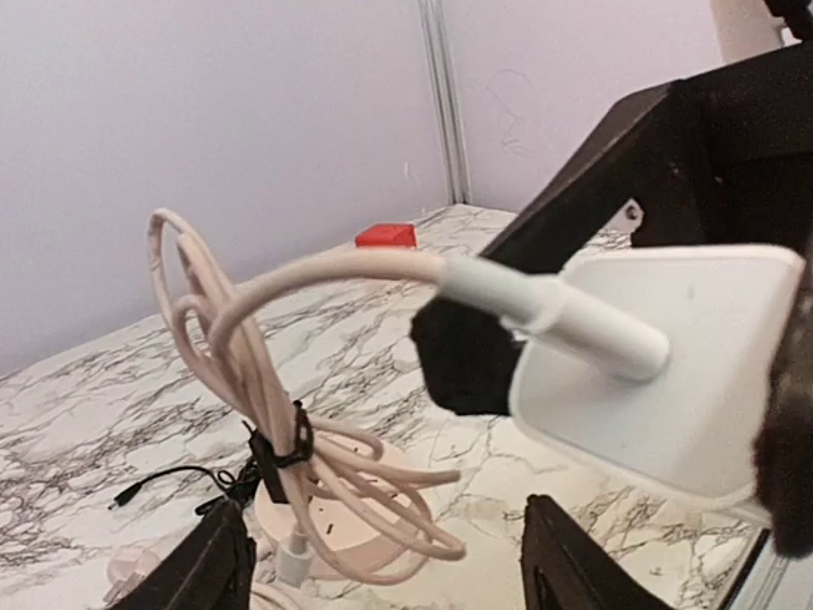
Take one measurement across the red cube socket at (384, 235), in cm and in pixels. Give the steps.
Physical size ≈ 7.4 cm
Opposite edges: (359, 235), (415, 235)
Size in the image = 415 - 359 = 56 px
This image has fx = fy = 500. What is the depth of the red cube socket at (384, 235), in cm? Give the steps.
Distance = focal length * physical size / size in the image = 500 * 7.4 / 56 = 66.1 cm
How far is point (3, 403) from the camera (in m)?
0.481
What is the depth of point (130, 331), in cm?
63.2
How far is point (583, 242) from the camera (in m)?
0.078
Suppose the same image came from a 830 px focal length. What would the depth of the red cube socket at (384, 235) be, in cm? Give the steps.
Distance = focal length * physical size / size in the image = 830 * 7.4 / 56 = 109.7 cm
